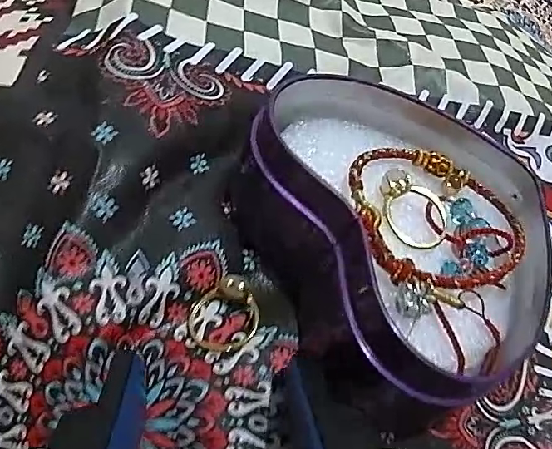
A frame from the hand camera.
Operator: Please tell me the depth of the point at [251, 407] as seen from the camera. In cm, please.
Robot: About 11.6 cm
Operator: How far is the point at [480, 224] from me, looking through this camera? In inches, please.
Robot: About 5.9 in
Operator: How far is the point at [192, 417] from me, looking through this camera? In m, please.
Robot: About 0.112 m
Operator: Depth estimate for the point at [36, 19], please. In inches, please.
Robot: About 6.6 in
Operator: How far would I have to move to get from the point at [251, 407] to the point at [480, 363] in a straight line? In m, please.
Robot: About 0.058 m
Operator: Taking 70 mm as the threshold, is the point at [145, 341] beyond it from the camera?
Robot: Yes
